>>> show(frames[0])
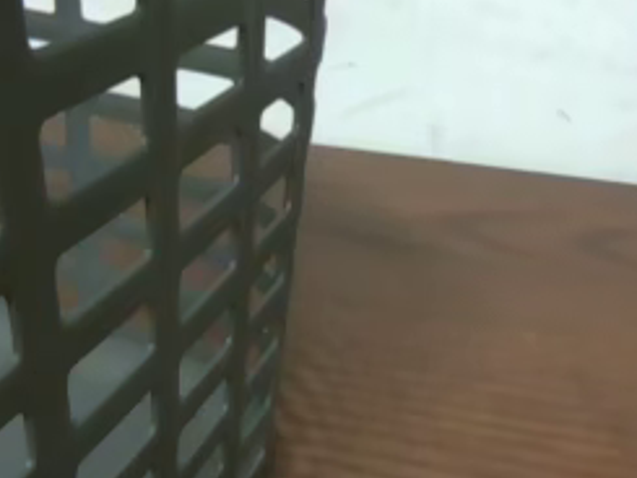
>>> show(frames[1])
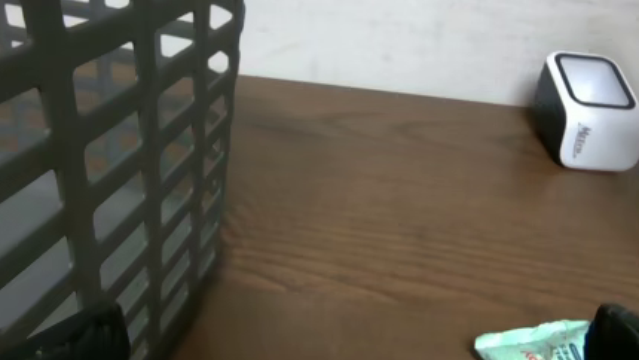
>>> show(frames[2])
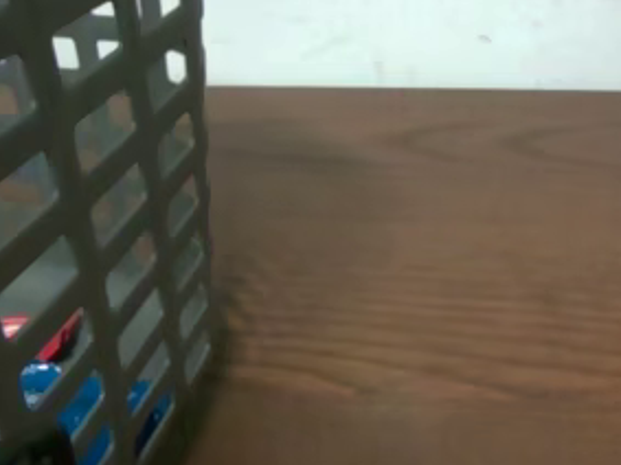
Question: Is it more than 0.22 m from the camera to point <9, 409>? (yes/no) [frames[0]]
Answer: no

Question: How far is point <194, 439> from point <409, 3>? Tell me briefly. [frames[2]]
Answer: Best guess: 0.401 m.

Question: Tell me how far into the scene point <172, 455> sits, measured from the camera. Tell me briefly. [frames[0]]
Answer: Approximately 0.215 m.

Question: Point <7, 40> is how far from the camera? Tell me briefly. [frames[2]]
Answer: It's about 0.154 m away.

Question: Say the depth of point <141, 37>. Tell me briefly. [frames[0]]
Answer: Close to 0.150 m.

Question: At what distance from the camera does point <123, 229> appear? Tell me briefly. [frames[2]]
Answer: Point <123, 229> sits about 0.223 m away.

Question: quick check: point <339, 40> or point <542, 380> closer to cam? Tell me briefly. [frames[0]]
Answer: Point <542, 380> sits closer.

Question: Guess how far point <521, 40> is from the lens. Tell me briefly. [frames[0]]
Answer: Roughly 0.571 m from the viewpoint.

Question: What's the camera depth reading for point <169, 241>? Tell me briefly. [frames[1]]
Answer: Around 0.244 m.

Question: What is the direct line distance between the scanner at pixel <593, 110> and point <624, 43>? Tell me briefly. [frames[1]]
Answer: Somewhere around 0.165 m.

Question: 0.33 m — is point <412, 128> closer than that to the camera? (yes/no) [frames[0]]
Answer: no

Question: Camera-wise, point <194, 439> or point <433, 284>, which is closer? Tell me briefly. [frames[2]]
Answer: Point <194, 439> is nearer the lens.

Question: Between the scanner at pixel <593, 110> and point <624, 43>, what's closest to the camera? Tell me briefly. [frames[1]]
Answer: It looks like the scanner at pixel <593, 110> is nearer.

